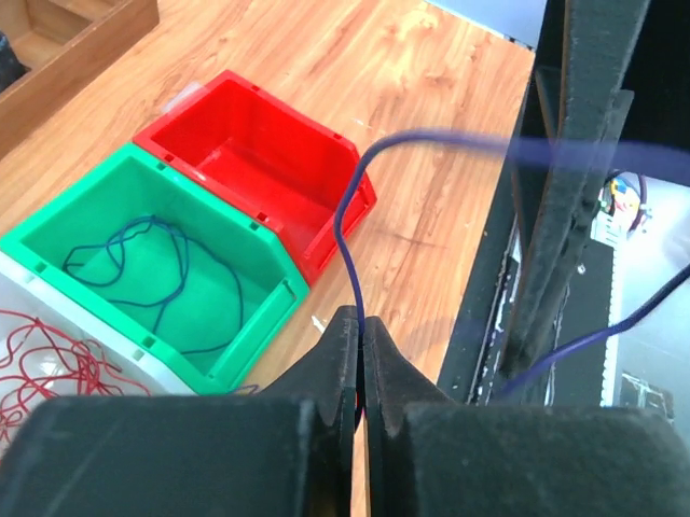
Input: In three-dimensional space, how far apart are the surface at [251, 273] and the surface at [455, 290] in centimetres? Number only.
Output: 19.8
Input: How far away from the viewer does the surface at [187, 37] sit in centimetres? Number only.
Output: 55.4
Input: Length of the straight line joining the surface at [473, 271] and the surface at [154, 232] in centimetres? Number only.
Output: 30.9
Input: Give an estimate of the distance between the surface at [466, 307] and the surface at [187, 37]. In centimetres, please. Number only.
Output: 44.6
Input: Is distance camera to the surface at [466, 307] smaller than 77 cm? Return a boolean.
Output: True
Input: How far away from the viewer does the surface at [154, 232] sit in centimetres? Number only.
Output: 41.9
